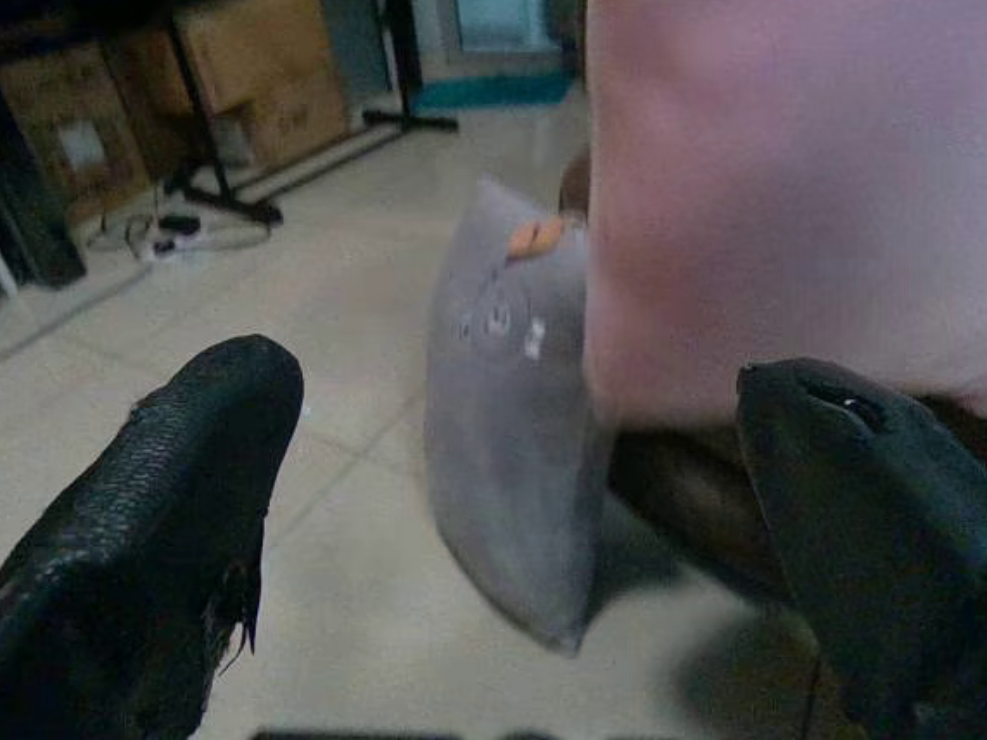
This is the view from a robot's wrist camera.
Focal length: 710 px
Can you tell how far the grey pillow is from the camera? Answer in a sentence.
In camera coordinates, the grey pillow has a depth of 592 mm.
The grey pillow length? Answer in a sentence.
The object referred to as the grey pillow is roughly 400 mm long.
